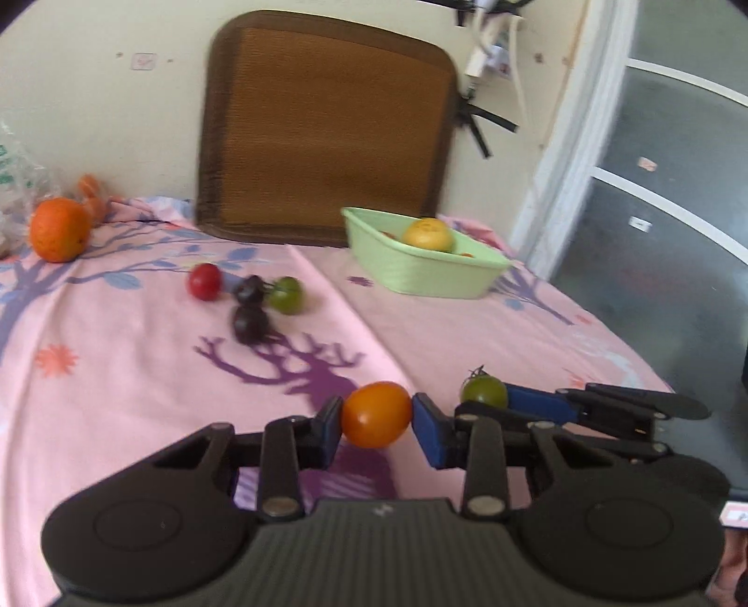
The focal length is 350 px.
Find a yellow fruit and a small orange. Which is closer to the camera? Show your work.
Yellow fruit: at (432, 235), depth ≈ 43.8 cm
Small orange: at (377, 412), depth ≈ 13.6 cm
Comparison: 13.6 < 43.8
Closer to the camera: small orange
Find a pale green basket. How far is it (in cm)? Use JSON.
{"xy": [409, 271], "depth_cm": 33.5}
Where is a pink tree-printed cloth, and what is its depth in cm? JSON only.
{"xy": [115, 365], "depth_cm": 15.8}
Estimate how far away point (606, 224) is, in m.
0.555
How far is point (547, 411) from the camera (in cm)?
17.7
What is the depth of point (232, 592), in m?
0.035
